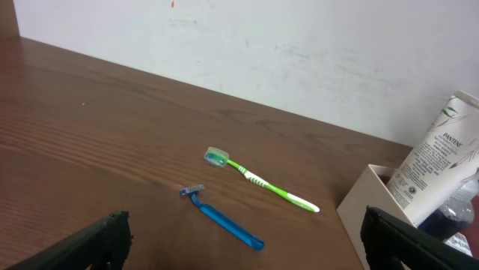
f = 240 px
Query: To move the white tube @ [441, 162] onto the spot of the toothbrush @ [217, 157] by the shortest path, which way does it go in the image, right or left?
Result: Left.
Query: If the toothbrush @ [217, 157] started tipping sideways toward the white tube @ [441, 162], which side of the toothbrush @ [217, 157], left or right as the camera sees it, would need a brace?
Result: Right.
Query: With columns numbered from the left edge, is the column shift that would bring the bottle @ [451, 218] to the centre positive or negative?
Result: Negative.
Query: In a Cartesian frame with y pointing up over the image, would subtracting the y of the toothbrush @ [217, 157] from the y of the bottle @ [451, 218] give a negative or positive number?
Result: Negative.
Query: Suppose someone stood far beyond both objects, looking straight back toward the camera. Which would be nearer to them, the white tube @ [441, 162] or the toothbrush @ [217, 157]?
Result: The toothbrush.
